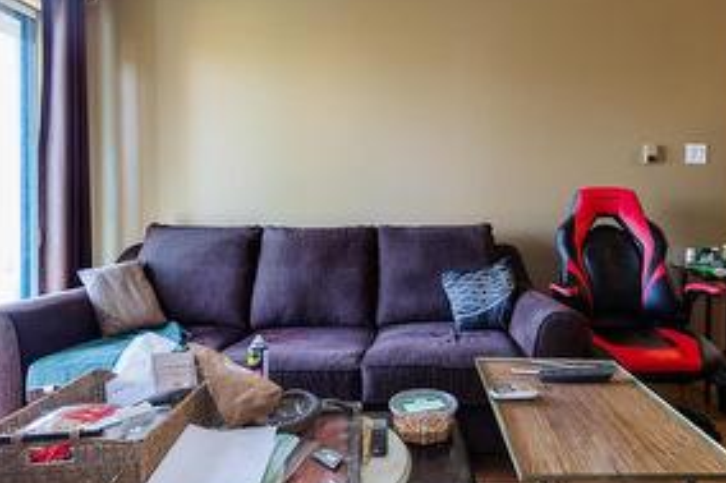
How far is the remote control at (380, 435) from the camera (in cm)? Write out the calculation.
Edge pixels: (380, 417), (378, 457)
True size across the line of sight ~ 9.0 cm
Size in the image = sqrt((380 - 378)**2 + (457 - 417)**2) = 40 px
Focal length ~ 530 px
Distance from the camera = focal length * true size / size in the image = 530 * 9.0 / 40 = 119.2 cm
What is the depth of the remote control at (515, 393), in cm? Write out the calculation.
Edge pixels: (489, 394), (540, 392)
True size across the line of sight ~ 13.4 cm
Size in the image = sqrt((540 - 489)**2 + (394 - 392)**2) = 51 px
Distance from the camera = focal length * true size / size in the image = 530 * 13.4 / 51 = 139.3 cm
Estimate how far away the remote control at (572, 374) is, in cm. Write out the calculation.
Edge pixels: (538, 375), (615, 371)
True size across the line of sight ~ 22.1 cm
Size in the image = sqrt((615 - 538)**2 + (375 - 371)**2) = 77 px
Distance from the camera = focal length * true size / size in the image = 530 * 22.1 / 77 = 152.1 cm
